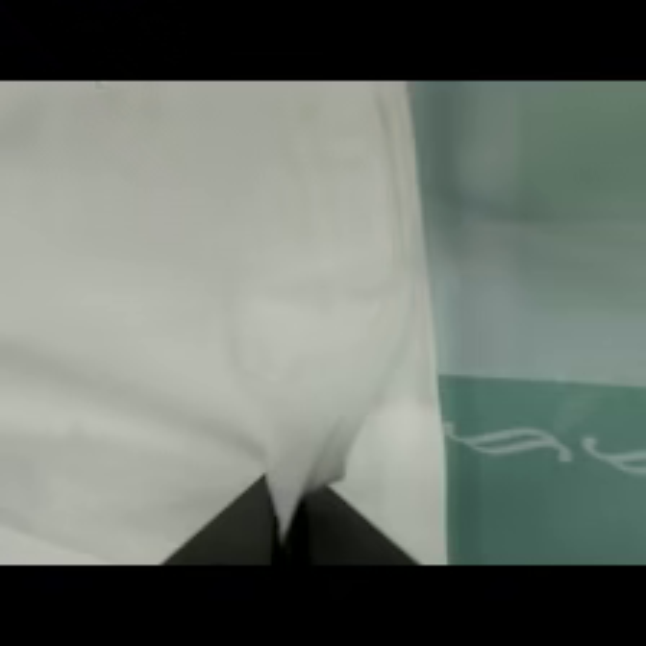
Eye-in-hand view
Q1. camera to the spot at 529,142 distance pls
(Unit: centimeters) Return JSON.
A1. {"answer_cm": 15.7}

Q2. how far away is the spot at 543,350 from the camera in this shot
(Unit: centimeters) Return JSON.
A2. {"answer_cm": 17.7}

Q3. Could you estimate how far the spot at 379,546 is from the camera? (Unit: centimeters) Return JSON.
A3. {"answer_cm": 13.9}

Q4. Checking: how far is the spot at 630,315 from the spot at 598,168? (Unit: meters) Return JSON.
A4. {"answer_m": 0.037}

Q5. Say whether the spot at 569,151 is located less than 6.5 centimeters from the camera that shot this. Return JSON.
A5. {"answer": false}

